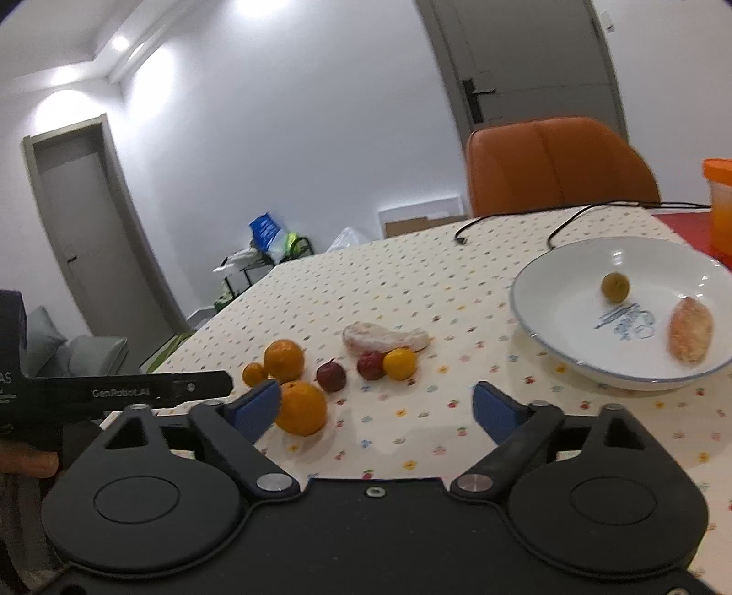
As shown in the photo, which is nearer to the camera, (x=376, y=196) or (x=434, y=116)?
(x=434, y=116)

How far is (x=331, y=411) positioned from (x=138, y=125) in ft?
9.669

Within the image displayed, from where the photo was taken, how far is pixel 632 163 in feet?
1.803

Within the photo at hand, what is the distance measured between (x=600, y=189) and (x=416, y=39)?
1309 mm

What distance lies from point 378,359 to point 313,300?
8.52 inches

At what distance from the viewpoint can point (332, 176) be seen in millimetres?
1818

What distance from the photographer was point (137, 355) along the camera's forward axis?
220.8 centimetres

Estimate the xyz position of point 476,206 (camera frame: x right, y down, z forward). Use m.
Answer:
(0.178, -0.174, 0.576)

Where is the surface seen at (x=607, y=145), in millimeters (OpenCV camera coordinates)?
(515, -353, 574)

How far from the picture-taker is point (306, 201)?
193.8 cm

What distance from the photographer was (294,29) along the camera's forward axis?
141.5 cm

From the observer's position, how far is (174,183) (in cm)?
214.8

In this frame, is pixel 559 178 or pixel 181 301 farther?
pixel 181 301

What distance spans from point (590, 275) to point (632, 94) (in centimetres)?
150.5

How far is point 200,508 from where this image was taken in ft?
0.147

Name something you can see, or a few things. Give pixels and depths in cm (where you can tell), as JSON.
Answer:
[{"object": "small green-brown round fruit", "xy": [614, 286], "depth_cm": 24.1}, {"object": "large orange", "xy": [302, 408], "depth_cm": 22.7}, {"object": "peeled orange citrus segment", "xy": [691, 335]}, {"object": "white shallow ceramic plate", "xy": [540, 293], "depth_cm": 26.6}]

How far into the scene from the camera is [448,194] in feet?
5.560

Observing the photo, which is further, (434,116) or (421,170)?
(421,170)
